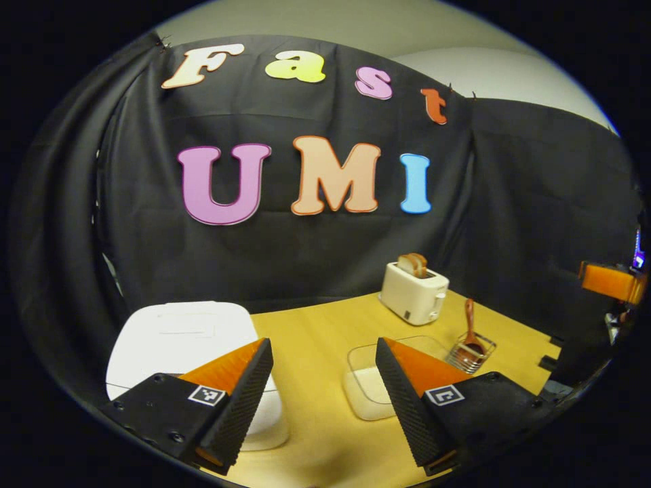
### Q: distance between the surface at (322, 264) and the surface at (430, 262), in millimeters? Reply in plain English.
As the crow flies, the surface at (322, 264) to the surface at (430, 262) is 490 millimetres.

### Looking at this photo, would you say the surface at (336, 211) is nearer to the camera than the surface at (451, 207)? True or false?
true

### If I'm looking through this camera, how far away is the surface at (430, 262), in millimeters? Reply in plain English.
The camera depth at the surface at (430, 262) is 875 millimetres.

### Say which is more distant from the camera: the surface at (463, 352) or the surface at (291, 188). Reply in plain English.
Of the surface at (463, 352) and the surface at (291, 188), the more distant from the viewpoint is the surface at (291, 188).

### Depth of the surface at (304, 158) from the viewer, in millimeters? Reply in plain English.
The surface at (304, 158) lies at roughly 615 millimetres from the camera.

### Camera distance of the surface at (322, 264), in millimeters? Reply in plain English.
The camera sees the surface at (322, 264) at a depth of 747 millimetres.

